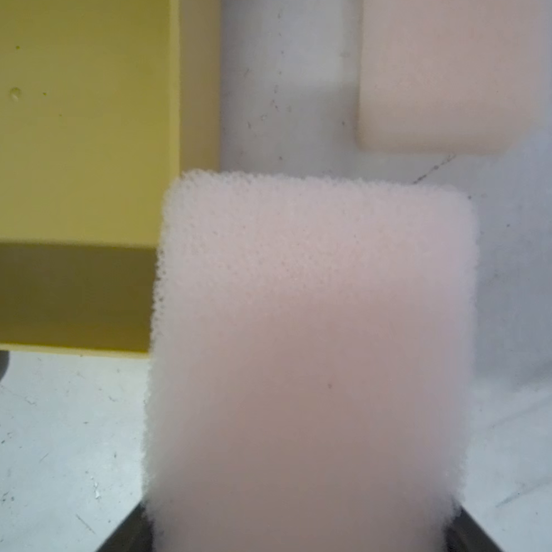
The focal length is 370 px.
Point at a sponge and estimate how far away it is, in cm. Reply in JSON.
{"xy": [456, 45], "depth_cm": 16.7}
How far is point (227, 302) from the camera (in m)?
0.077
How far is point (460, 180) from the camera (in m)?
0.168
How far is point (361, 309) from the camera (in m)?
0.076
